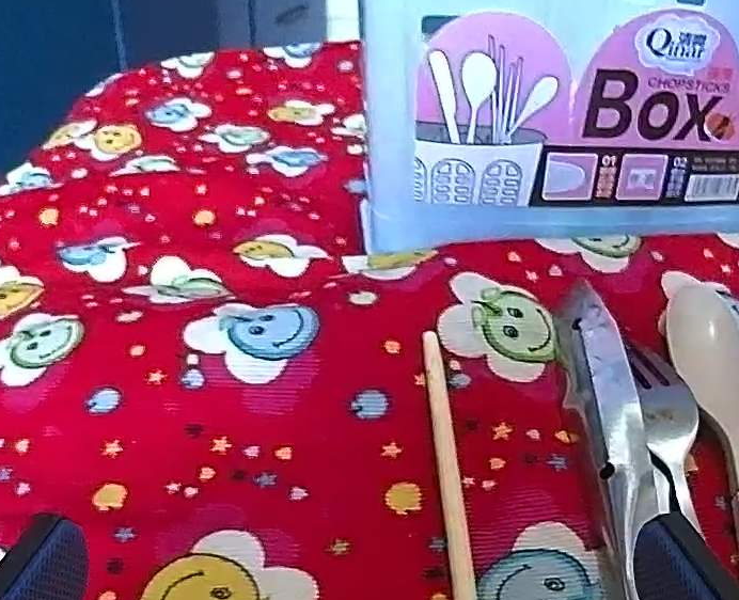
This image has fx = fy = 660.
Compare the depth of the steel knife at (611, 410) and the point at (68, 543). Which is farther? -> The steel knife at (611, 410).
Compare the depth of the point at (507, 36) and the point at (114, 524). Which is farther? -> The point at (507, 36).
Compare the depth of the point at (257, 536) and the point at (443, 11). Which is farther? -> The point at (443, 11).
Compare the depth of the point at (632, 245) and the cream spoon at (712, 367). Which is farther? -> The point at (632, 245).
Identify the one closer to the camera: the desk at (168, 410) or the point at (303, 1). -> The desk at (168, 410).
How distant is the desk at (168, 410) from the cream spoon at (712, 367)? -> 156 millimetres.
